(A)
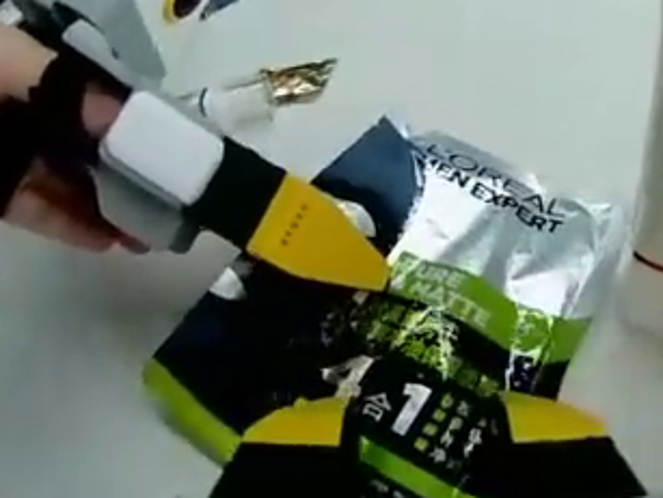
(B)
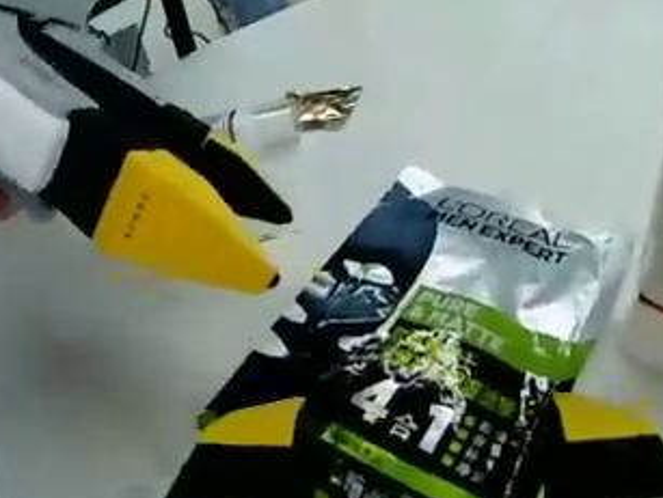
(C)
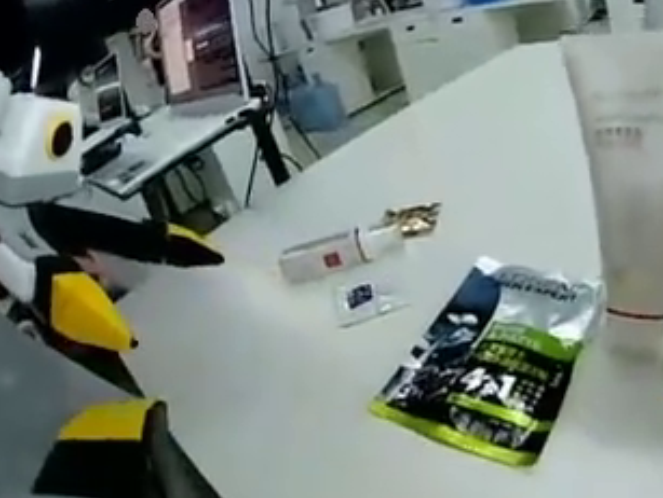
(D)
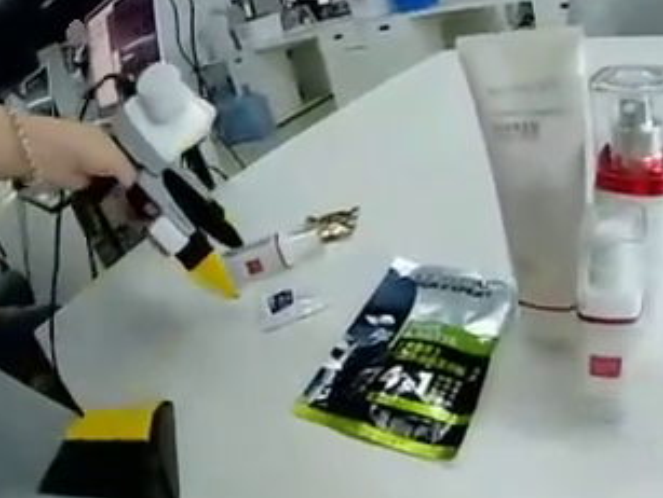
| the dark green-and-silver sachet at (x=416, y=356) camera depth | 0.285 metres |
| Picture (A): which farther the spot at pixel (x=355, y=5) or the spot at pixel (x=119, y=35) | The spot at pixel (x=355, y=5) |
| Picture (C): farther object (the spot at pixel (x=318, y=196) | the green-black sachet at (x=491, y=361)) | The spot at pixel (x=318, y=196) |
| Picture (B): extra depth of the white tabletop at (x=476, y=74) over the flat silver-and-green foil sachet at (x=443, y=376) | 0.166 metres |
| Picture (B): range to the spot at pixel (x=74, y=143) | 0.097 metres |
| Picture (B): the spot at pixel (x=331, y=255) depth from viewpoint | 0.207 metres |
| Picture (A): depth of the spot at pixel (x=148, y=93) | 0.109 metres |
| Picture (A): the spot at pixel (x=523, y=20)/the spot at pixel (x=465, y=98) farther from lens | The spot at pixel (x=523, y=20) |
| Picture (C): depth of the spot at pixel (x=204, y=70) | 0.737 metres |
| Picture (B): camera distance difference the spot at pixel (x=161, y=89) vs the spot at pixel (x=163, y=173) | 0.347 metres |
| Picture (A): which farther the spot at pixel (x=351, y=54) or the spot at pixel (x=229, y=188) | The spot at pixel (x=351, y=54) |
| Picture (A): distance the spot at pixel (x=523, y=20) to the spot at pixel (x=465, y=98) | 0.136 metres |
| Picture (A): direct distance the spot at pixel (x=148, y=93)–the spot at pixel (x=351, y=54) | 0.240 metres |
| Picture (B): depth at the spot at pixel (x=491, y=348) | 0.148 metres |
